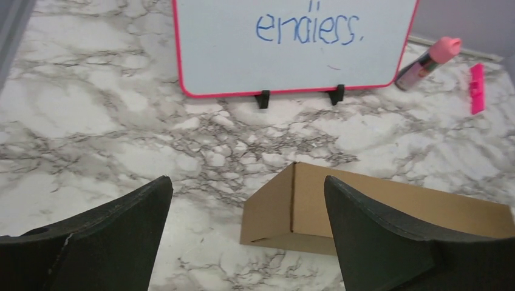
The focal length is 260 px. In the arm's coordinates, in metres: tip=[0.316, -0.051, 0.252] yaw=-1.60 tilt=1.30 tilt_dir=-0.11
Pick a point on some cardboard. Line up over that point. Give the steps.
Cardboard: at (285, 221)
Where the gripper would land: (205, 231)
Gap right in the image ≈ 0.050 m
Gap up in the image ≈ -0.010 m (measured in the arm's xy plane; from this camera angle, the point appears above the landing spot)
Image right, in the arm's axes = (cos(yaw), sin(yaw)) = (cos(-1.60), sin(-1.60)) = (-0.029, -1.000)
Image up, in the arm's axes = (-sin(yaw), cos(yaw)) = (1.000, -0.029)
Move = gap right × image right + gap up × image up = 0.050 × (-0.029, -1.000) + (-0.010) × (1.000, -0.029) = (-0.011, -0.050) m
Target = tip + move = (0.316, -0.051) + (-0.011, -0.050) = (0.305, -0.101) m
Length of the move = √((-0.011)² + (-0.050)²) = 0.051 m
Lined up before the move (within 0.02 m)? 0.051 ≥ 0.02, so no
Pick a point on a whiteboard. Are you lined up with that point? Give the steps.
Whiteboard: at (277, 45)
Where the gripper would land: (205, 231)
Gap right in the image ≈ 0.081 m
Gap up in the image ≈ 0.270 m
Image right, in the arm's axes = (cos(yaw), sin(yaw)) = (cos(-1.60), sin(-1.60)) = (-0.029, -1.000)
Image up, in the arm's axes = (-sin(yaw), cos(yaw)) = (1.000, -0.029)
Move = gap right × image right + gap up × image up = 0.081 × (-0.029, -1.000) + 0.270 × (1.000, -0.029) = (0.268, -0.089) m
Target = tip + move = (0.316, -0.051) + (0.268, -0.089) = (0.584, -0.140) m
Length of the move = √(0.268² + (-0.089)²) = 0.282 m
Lined up (within 0.02 m)? 0.282 ≥ 0.02, so no
